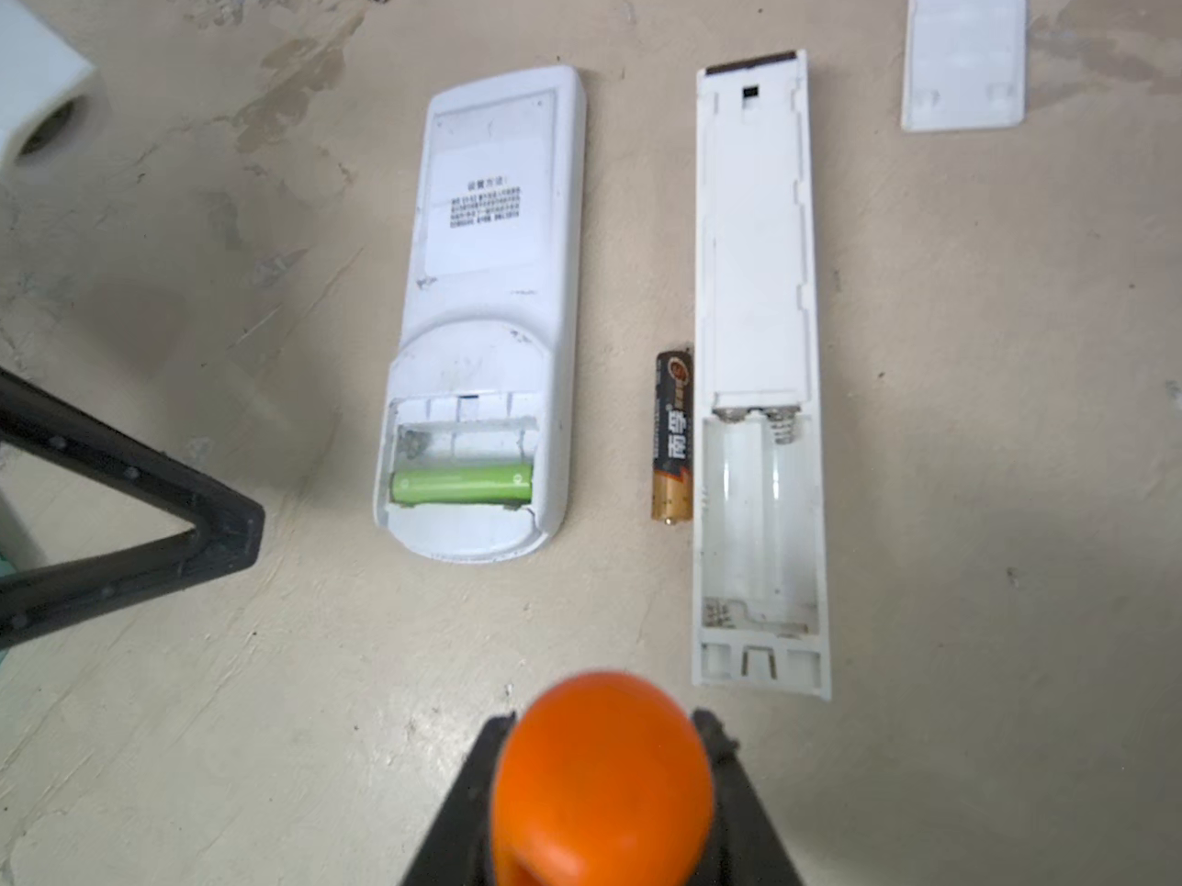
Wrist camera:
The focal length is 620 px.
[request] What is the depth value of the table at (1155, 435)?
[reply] 140 millimeters
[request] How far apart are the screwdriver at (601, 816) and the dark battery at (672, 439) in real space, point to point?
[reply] 111 millimeters
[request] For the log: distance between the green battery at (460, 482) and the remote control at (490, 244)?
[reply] 68 millimeters
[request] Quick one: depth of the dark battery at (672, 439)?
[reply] 165 millimeters
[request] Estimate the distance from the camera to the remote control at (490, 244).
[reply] 190 millimeters
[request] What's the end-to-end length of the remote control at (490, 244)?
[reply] 146 millimeters
